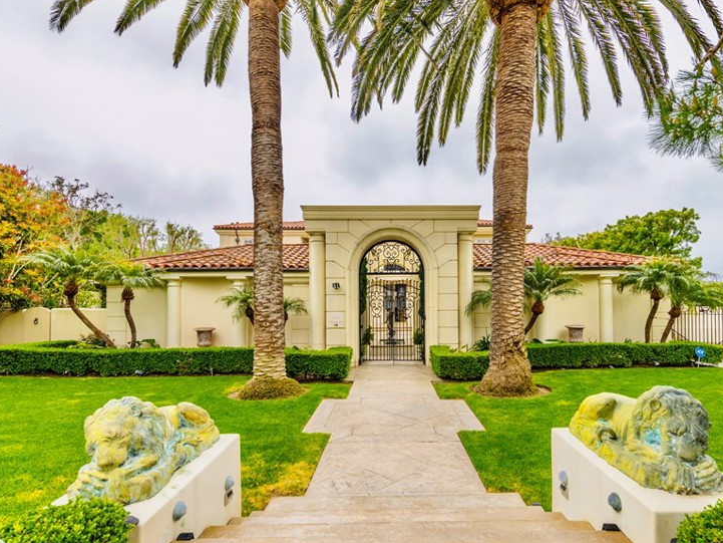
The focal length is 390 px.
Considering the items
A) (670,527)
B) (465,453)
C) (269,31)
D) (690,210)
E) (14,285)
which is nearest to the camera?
(670,527)

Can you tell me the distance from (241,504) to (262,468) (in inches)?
40.0

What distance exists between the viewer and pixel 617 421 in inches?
113

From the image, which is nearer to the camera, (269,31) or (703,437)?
(703,437)

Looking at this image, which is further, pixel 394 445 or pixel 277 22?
pixel 277 22

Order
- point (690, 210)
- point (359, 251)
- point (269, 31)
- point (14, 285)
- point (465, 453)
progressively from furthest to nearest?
point (690, 210) → point (14, 285) → point (359, 251) → point (269, 31) → point (465, 453)

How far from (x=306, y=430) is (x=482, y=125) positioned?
10.3 m

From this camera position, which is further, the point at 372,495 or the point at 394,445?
the point at 394,445

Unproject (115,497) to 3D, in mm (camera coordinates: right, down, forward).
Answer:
(-1533, 1437, 2548)

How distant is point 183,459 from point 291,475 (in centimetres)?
223

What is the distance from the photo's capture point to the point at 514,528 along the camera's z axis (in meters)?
2.82

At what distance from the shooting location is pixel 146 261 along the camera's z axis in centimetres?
1636

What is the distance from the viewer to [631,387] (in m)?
8.91

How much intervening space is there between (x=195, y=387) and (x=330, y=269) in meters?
5.31

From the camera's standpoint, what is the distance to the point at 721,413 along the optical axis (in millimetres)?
6692

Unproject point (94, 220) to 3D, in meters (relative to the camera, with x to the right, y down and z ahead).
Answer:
(-18.42, -3.41, 29.52)

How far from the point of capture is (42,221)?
19.3m

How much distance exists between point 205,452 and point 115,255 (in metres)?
33.9

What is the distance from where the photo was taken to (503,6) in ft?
27.5

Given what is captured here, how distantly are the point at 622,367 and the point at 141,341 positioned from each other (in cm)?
1661

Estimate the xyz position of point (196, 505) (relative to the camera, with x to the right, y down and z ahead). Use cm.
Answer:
(-125, 181, 304)

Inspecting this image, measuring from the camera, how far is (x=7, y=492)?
14.9 ft

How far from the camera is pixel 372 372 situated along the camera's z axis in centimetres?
1189
